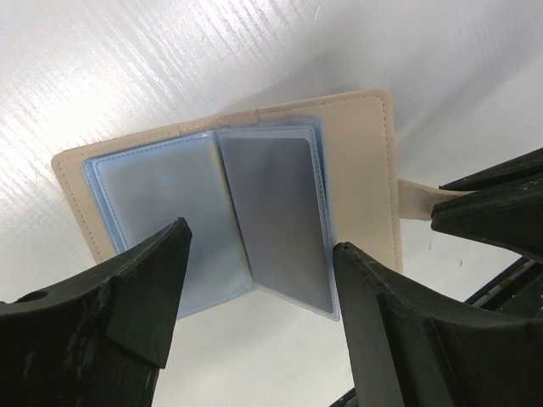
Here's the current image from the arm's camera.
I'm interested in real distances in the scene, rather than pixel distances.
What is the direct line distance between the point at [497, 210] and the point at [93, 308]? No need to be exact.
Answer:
I'd say 13 centimetres.
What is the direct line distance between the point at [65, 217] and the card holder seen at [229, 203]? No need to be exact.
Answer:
I'd say 8 centimetres.
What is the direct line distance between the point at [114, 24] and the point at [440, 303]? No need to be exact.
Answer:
I'd say 16 centimetres.
